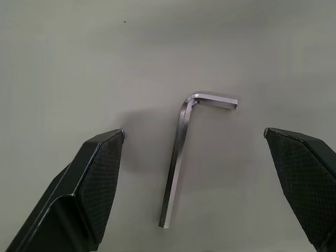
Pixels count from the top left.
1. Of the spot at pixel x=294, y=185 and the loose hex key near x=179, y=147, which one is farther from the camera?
the loose hex key near x=179, y=147
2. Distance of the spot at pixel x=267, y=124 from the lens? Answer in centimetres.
about 11.4 cm
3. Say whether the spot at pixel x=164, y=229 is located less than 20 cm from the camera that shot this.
yes
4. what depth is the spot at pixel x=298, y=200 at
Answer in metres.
about 0.076 m
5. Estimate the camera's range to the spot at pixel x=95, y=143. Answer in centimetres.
about 7.4 cm
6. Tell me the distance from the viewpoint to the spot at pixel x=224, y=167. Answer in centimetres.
about 11.2 cm
